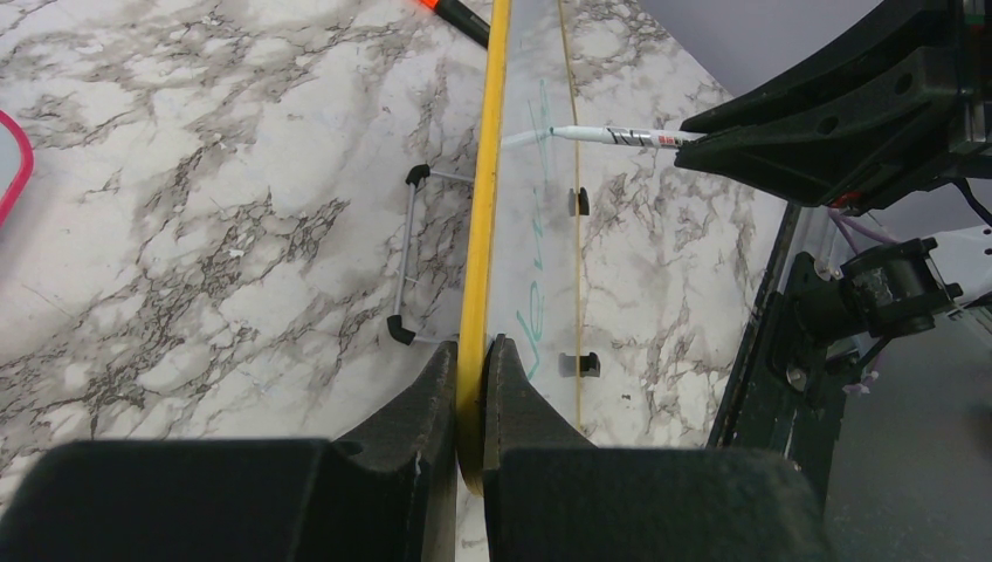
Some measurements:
the white marker seen at [611, 135] lateral position vs fingertips (millimeters) ... 72 right
the white marker seen at [611, 135] distance from viewpoint (millimeters) ... 288
